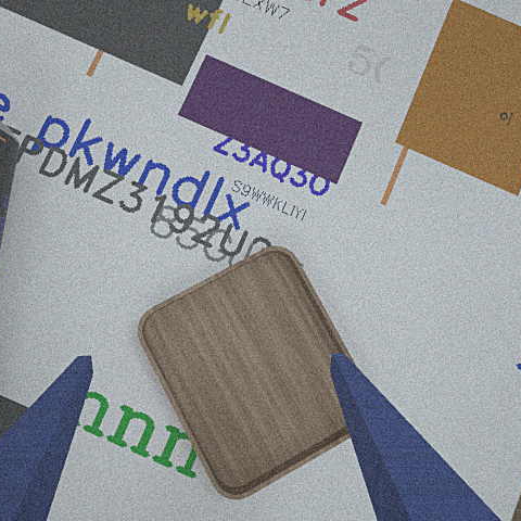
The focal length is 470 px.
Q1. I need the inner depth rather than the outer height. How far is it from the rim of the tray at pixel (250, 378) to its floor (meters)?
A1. 0.009m.

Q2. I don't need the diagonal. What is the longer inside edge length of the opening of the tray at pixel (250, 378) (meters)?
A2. 0.084m.

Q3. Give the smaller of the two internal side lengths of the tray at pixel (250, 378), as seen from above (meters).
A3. 0.073m.

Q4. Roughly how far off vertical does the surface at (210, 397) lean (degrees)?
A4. 90°.

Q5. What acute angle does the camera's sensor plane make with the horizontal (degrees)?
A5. 9°.

